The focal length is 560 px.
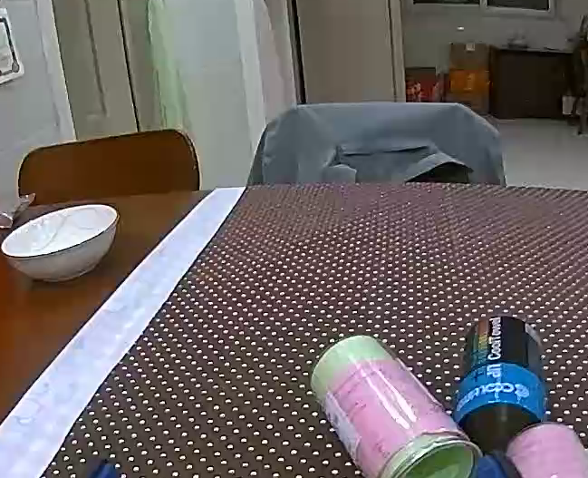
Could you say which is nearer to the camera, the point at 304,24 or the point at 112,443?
the point at 112,443

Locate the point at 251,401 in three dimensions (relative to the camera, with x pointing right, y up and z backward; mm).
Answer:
(-35, -130, -435)

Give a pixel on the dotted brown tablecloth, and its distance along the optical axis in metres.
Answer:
(291,292), 0.597 metres

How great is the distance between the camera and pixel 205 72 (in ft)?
7.99

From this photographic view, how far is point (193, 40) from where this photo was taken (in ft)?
7.79

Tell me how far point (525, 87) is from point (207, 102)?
3.12 metres

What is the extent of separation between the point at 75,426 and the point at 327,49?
3748 millimetres

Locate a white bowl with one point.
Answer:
(60, 242)

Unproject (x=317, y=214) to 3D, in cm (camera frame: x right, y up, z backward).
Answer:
(3.3, 3.5, -79.3)

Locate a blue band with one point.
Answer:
[504,378]

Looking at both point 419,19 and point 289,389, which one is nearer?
point 289,389

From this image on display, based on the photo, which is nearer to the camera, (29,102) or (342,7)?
(29,102)

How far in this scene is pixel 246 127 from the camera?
8.390 feet

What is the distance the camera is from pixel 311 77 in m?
3.94

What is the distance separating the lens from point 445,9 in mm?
4656

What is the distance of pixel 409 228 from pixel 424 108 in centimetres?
48.4

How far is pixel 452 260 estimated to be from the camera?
63.5 cm

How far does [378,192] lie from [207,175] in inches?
74.21

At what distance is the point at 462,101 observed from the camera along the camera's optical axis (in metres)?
4.68

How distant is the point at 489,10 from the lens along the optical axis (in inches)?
179.77

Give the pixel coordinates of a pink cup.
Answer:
(558, 464)
